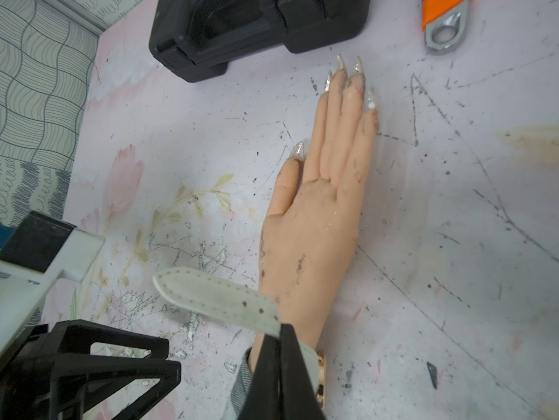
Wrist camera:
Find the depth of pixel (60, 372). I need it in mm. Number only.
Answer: 133
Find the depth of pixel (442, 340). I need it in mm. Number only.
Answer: 141
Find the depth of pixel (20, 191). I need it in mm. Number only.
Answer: 474
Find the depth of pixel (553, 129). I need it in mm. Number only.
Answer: 128
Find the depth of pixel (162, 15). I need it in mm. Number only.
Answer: 249
